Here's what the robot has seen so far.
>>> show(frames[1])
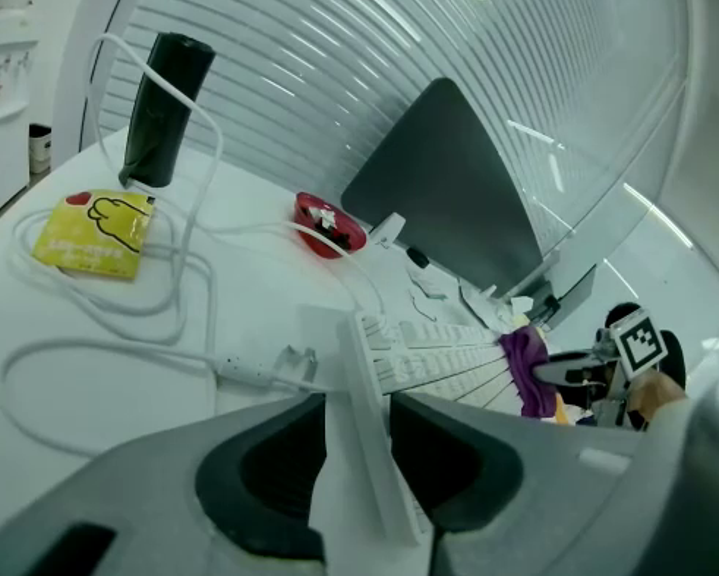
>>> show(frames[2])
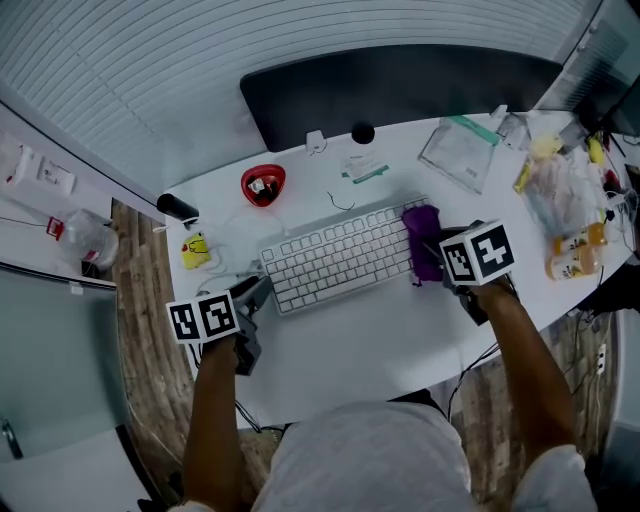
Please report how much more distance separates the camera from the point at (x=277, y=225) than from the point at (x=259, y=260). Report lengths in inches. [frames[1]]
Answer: 2.0 in.
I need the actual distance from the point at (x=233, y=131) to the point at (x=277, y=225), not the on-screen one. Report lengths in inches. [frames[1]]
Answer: 6.4 in.
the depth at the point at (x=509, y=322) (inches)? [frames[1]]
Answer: 27.0 in.
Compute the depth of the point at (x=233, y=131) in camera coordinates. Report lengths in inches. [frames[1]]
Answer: 9.2 in.
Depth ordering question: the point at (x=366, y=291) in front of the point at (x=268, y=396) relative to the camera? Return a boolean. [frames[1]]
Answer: False
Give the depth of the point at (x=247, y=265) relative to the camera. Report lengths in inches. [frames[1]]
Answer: 6.3 in.
